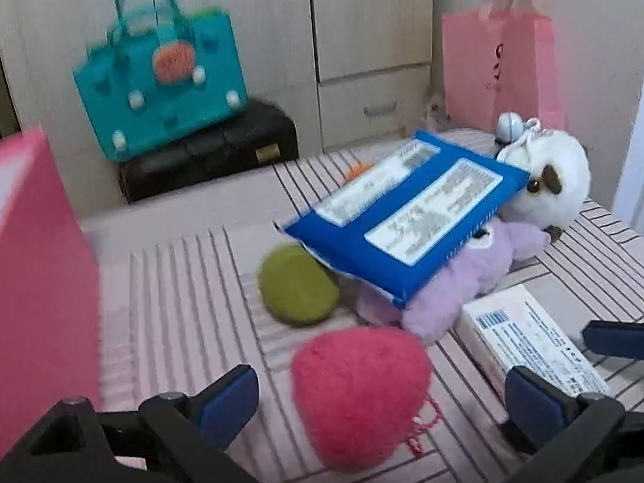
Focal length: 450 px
Query: Does moving the fluffy purple plush toy to the image centre require increasing its x-coordinate?
Result: no
Query: If objects were handed over in order from the top of the image to the bottom, which of the green sponge or the pink pompom would be handed over first?
Result: the green sponge
Query: Swinging the camera to the left, is the fluffy purple plush toy lost from view earlier or later than the middle of the current shot?
Result: earlier
Query: Cutting away the image from the bottom up, is the pink pompom gone before the green sponge?
Result: yes
